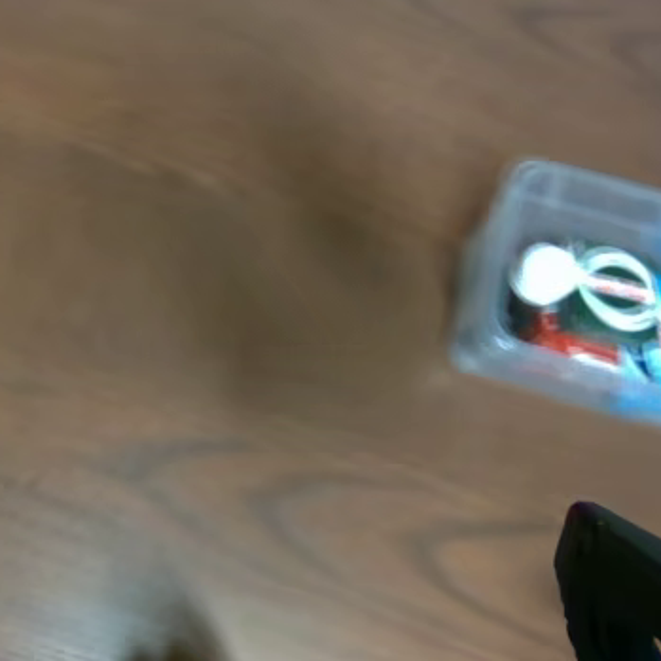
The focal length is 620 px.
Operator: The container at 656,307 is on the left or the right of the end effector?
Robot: right
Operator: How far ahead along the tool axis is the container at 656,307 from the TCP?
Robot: 294 mm
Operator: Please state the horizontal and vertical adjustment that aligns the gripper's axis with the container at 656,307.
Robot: right by 266 mm, down by 96 mm
